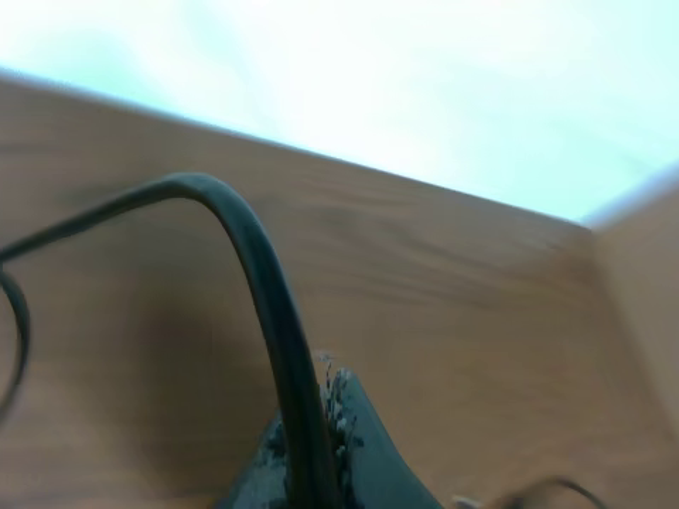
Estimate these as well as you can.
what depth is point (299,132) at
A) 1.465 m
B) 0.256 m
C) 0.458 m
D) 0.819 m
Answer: C)
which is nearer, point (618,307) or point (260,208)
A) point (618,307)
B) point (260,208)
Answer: B)
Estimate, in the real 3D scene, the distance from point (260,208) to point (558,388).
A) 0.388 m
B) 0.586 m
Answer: A)
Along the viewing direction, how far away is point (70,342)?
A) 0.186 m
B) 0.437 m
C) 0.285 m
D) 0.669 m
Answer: C)
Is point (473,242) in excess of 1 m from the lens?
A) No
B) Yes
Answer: A)
